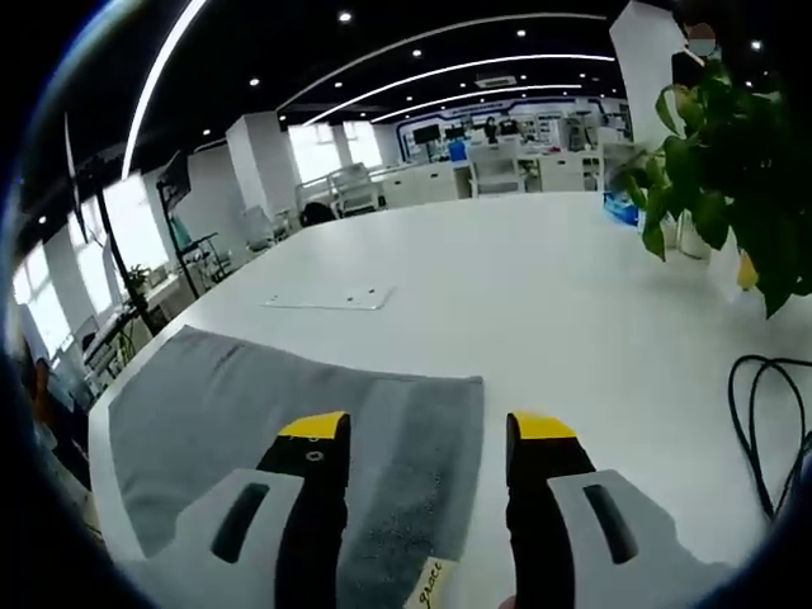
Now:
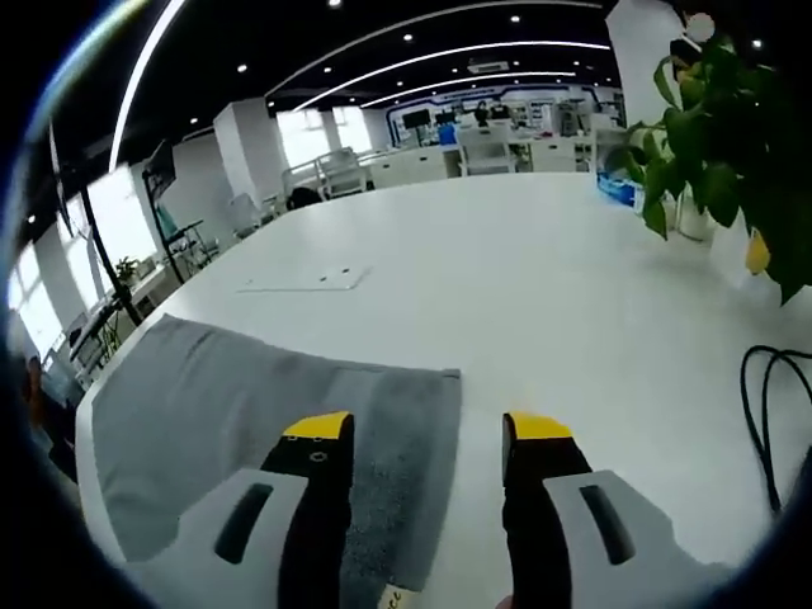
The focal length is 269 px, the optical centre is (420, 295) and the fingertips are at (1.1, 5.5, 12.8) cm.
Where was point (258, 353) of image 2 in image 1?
[290, 365]
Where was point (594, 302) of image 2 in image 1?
[597, 319]
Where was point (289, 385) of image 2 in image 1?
[326, 394]
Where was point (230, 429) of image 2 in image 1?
[265, 434]
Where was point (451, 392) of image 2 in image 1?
[476, 397]
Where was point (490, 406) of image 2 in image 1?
[507, 408]
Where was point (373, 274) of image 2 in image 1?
[397, 294]
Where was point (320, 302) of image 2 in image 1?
[347, 320]
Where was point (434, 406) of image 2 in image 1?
[460, 410]
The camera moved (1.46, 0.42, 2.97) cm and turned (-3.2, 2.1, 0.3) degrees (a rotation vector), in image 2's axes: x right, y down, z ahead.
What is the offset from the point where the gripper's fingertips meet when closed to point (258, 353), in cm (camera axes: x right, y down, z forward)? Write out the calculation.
Same point in image 1: (290, 365)
Lens distortion: too large to triangulate
Depth ≈ 24.1 cm
Right of the camera ≈ -17.1 cm
Down from the camera ≈ 6.1 cm
Offset = (right, down, depth) − fingertips = (-17.1, 6.1, 24.1) − (1.1, 5.5, 12.8) = (-18.2, 0.6, 11.3) cm
Would the fingertips close on that exact spot? no
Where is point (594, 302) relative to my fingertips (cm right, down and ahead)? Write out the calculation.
Same point in image 1: (597, 319)
Lens distortion: too large to triangulate
Depth ≈ 20.3 cm
Right of the camera ≈ 15.5 cm
Down from the camera ≈ 0.6 cm
Offset = (right, down, depth) − fingertips = (15.5, 0.6, 20.3) − (1.1, 5.5, 12.8) = (14.4, -4.9, 7.5) cm
Would the fingertips close on that exact spot? no
